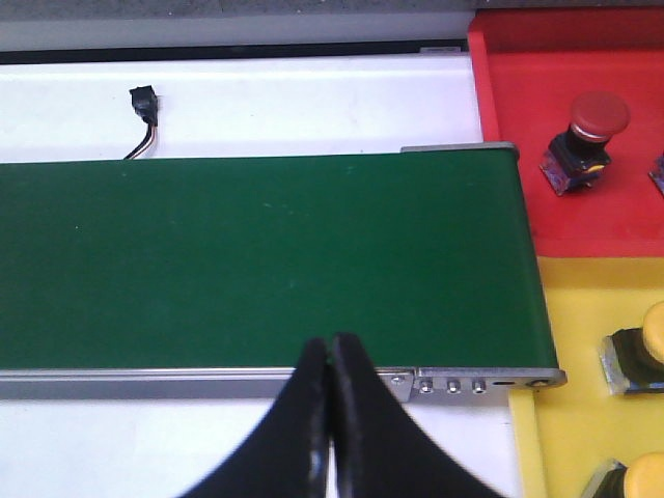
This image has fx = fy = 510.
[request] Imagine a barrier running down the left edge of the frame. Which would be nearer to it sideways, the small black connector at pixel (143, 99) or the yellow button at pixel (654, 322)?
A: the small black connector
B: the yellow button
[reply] A
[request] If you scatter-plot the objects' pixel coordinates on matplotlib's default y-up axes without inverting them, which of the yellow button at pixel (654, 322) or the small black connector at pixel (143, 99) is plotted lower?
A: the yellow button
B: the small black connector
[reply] B
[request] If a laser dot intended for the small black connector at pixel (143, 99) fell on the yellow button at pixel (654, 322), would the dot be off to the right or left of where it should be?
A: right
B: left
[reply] A
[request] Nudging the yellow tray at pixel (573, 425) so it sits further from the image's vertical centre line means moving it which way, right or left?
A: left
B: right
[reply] B
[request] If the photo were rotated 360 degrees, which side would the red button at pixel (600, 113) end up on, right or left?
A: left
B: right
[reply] B
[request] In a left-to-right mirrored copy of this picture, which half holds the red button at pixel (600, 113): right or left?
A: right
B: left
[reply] B
